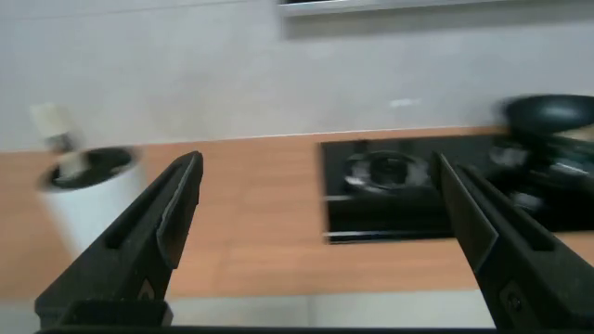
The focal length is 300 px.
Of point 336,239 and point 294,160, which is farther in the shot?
point 294,160

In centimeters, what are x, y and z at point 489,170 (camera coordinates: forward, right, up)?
(65.3, 42.6, -1.2)

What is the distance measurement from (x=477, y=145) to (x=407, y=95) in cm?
22.4

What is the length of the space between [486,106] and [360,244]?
0.59 metres

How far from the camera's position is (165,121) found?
952mm

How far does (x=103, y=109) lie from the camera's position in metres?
0.94

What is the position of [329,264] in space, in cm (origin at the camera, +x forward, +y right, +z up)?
(51.2, 5.8, -17.0)

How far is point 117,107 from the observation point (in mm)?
933

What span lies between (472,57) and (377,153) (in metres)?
0.34

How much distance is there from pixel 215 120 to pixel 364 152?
0.47 meters

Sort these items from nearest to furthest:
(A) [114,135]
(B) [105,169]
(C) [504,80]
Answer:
(B) [105,169] → (C) [504,80] → (A) [114,135]

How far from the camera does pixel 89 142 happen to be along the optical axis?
100.1 centimetres

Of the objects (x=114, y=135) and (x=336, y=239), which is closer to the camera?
(x=336, y=239)

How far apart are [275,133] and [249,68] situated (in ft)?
0.69

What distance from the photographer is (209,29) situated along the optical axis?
0.76m

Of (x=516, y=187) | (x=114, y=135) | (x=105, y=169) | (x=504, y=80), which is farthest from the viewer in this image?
(x=114, y=135)

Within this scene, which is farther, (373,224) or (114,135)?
(114,135)

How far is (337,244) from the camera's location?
546 mm

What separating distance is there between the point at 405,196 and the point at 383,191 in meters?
0.04

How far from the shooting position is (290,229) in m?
0.58

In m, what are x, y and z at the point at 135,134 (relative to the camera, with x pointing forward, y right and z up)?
(0.989, -0.521, 0.101)

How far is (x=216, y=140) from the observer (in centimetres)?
93.8

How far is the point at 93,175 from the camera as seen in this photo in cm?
46.0
